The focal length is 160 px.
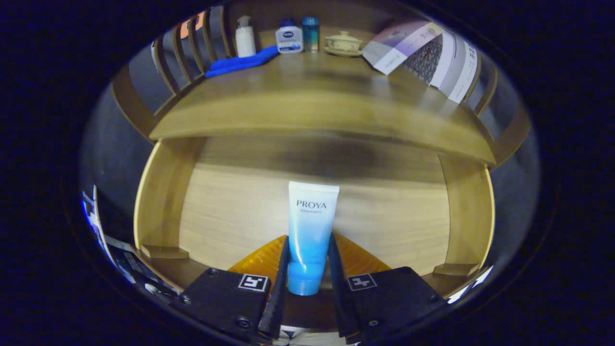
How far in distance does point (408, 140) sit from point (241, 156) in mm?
250

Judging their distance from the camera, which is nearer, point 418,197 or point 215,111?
point 215,111

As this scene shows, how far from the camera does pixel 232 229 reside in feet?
0.64

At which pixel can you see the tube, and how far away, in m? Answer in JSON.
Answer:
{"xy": [311, 236], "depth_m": 0.120}

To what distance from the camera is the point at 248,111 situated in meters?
0.14

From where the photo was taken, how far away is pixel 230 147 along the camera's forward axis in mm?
263

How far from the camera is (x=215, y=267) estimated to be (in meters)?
0.16

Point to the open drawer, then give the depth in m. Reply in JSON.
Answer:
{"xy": [250, 211], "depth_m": 0.210}

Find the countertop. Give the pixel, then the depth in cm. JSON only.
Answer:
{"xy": [307, 96], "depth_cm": 14.5}

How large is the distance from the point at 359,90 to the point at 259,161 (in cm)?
19.5

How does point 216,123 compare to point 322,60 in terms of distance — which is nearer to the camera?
point 216,123

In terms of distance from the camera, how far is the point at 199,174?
0.24 metres

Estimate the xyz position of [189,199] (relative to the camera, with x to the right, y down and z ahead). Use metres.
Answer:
(-0.225, 0.051, 0.213)

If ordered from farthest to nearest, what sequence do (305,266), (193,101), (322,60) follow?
(322,60), (193,101), (305,266)

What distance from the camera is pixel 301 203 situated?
11.9cm

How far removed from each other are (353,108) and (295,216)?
12.6 cm

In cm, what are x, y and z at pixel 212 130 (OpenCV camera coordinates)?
(-10.3, -5.3, 12.9)

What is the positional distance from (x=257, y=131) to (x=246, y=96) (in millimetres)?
78

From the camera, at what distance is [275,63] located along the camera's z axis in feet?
0.71

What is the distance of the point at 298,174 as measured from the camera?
235mm
